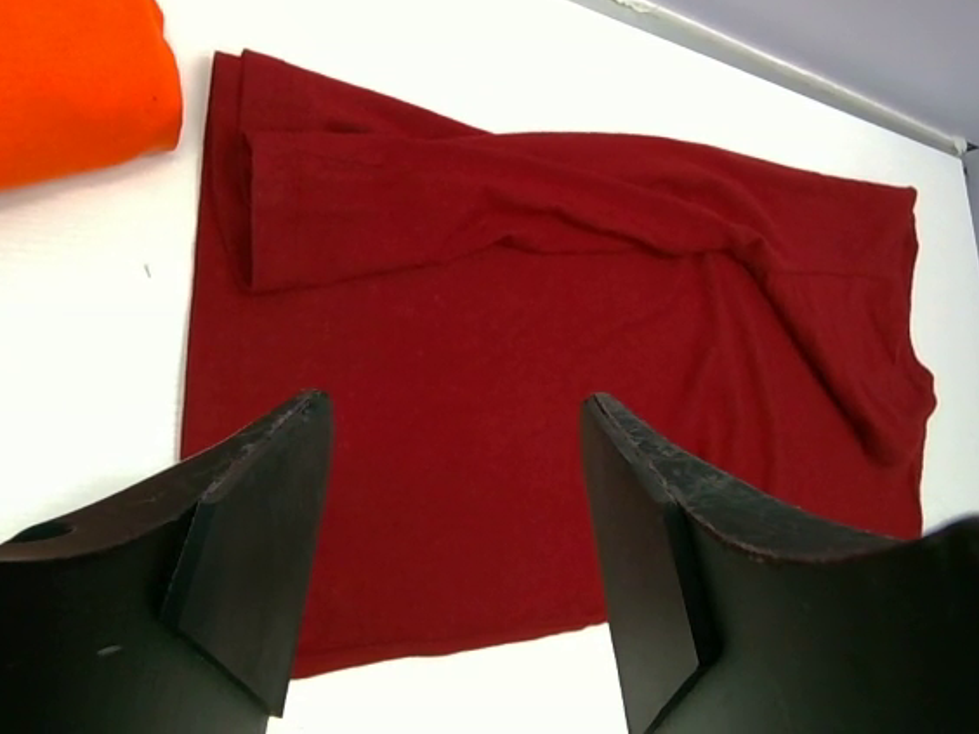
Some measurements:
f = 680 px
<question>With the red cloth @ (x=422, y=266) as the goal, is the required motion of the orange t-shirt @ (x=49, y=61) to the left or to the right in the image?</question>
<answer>right</answer>
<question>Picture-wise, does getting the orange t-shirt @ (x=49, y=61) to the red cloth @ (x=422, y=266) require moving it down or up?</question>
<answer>down</answer>
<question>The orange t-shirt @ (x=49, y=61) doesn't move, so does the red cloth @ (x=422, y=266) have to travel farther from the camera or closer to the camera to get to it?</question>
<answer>closer</answer>
